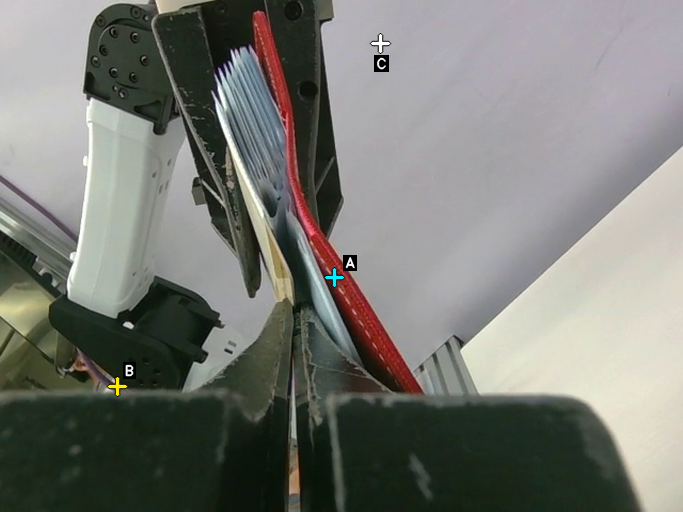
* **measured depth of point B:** 40 centimeters
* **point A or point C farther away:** point C
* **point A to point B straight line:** 35 centimeters
